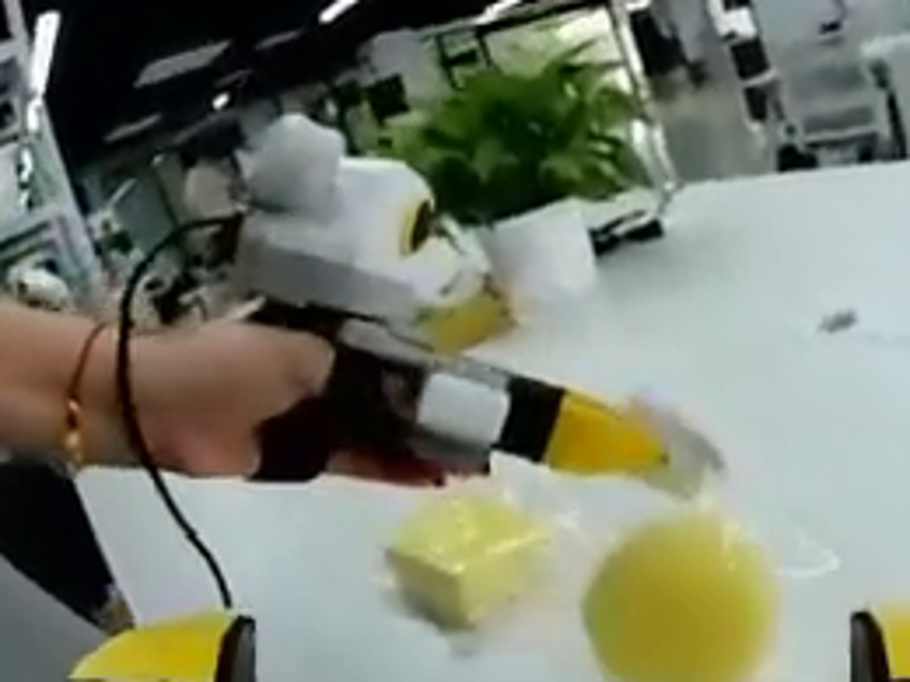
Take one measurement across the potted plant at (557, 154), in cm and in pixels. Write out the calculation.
Physical size ≈ 27.0 cm
Edges: (470, 224), (631, 95)
Size in pixels = √((631 − 470)² + (224 − 95)²) = 206 px
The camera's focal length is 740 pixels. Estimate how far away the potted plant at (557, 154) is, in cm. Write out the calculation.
Distance = focal length × physical size / size in pixels = 740 × 27.0 / 206 = 97.0 cm
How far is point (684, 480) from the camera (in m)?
0.292
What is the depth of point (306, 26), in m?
5.581
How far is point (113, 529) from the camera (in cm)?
70.5
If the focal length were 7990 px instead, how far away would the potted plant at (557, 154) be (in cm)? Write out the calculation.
Distance = focal length × physical size / size in pixels = 7990 × 27.0 / 206 = 1047.2 cm
